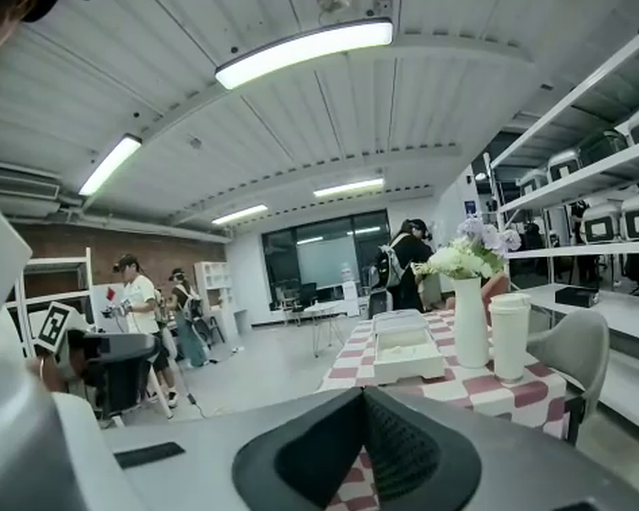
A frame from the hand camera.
(1) Looking at this photo, is the spot at (289, 303) or the spot at (253, 344) farther from where the picture was taken? Answer in a sentence.
Solution: Between the spot at (289, 303) and the spot at (253, 344), the one lying at greater depth is the spot at (289, 303).
(2) Not the pixel distance, the real one: how far is the spot at (455, 110) from the spot at (289, 303) in m? Answer in a sentence.
Solution: The spot at (455, 110) and the spot at (289, 303) sit about 5.27 m from each other.
(3) Please tell me the depth of the spot at (200, 248) as seen from the camera. (Unit: m) Answer in a sentence.
Solution: The range from the camera to the spot at (200, 248) is 5.46 m.
(4) Please report the distance between the lens and the spot at (455, 110). (Unit: m) Answer in a sentence.
Solution: From the lens, the spot at (455, 110) is about 2.06 m away.
(5) In this photo, does the spot at (347, 264) lie less than 3 m from the point the shot was taken from? Write 1 for yes and 0 for no.
Solution: 0
(6) Estimate the camera's range to the spot at (265, 308). (Unit: m) Answer in a sentence.
Solution: Seen from the camera, the spot at (265, 308) lies at a depth of 5.46 m.
(7) Along the viewing direction, how far away is the spot at (291, 148) in m? Answer in a sentence.
Solution: From the viewpoint of this photo, the spot at (291, 148) is 2.97 m away.
